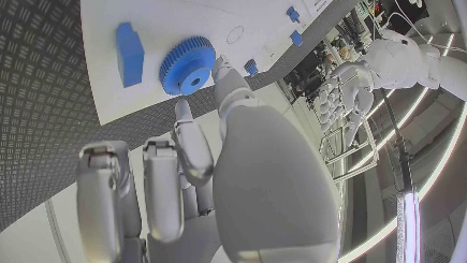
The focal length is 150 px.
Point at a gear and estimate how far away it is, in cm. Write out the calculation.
Position in the image: (187, 66)
Edges: (161, 84), (213, 49)
Span in the image = √((213 − 161)² + (84 − 49)²) = 63 px
Physical span ≈ 5.5 cm
Depth = focal length × physical span ÷ span in the image = 150 × 5.5 ÷ 63 = 13.1 cm
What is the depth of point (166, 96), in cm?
17.5
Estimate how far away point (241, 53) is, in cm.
20.2
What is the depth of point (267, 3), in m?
0.133
